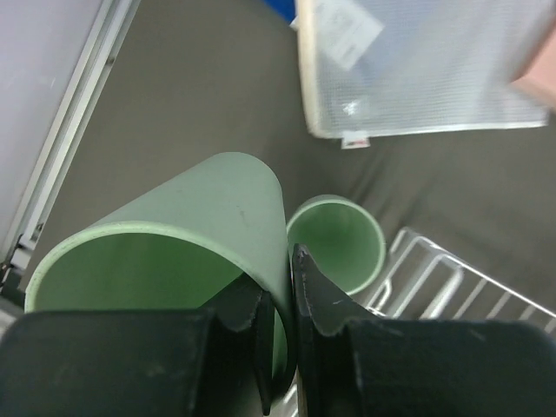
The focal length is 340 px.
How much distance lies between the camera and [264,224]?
4.79 inches

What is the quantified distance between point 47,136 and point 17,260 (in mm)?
159

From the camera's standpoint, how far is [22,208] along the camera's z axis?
0.415 metres

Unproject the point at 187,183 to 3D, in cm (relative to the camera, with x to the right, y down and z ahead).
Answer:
(-3.5, -0.9, 12.6)

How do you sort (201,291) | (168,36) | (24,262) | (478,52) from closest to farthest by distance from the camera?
(201,291) < (478,52) < (168,36) < (24,262)

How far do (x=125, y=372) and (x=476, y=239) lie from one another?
15.33 inches

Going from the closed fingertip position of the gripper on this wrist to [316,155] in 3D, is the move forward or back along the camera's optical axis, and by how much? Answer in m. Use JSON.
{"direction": "forward", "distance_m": 0.202}

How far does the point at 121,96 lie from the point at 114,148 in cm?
5.6

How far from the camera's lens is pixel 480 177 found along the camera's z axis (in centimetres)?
34.2

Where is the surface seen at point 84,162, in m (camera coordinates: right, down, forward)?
(-0.219, -0.052, 0.373)

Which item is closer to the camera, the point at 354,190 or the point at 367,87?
the point at 367,87

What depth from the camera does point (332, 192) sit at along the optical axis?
1.169 feet

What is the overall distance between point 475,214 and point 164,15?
0.378 metres

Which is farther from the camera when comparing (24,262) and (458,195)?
(24,262)

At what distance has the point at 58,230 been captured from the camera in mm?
389

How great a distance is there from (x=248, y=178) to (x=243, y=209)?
1.50 inches

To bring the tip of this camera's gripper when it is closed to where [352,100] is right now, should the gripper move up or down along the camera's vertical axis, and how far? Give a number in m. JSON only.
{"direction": "up", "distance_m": 0.125}

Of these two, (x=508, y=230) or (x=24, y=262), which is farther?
(x=24, y=262)

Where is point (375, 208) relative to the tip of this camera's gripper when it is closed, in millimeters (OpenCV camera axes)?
(97, -19, 207)

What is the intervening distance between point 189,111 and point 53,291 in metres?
0.284

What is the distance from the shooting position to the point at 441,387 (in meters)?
0.029

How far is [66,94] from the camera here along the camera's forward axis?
39.0cm

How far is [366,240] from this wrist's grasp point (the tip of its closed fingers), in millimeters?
165

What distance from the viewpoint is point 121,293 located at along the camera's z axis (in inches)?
5.27

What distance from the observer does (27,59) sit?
342 millimetres

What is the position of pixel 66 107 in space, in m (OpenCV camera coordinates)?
(-0.250, -0.118, 0.389)

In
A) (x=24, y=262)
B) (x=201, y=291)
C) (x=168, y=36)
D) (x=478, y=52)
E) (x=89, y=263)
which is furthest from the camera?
(x=24, y=262)
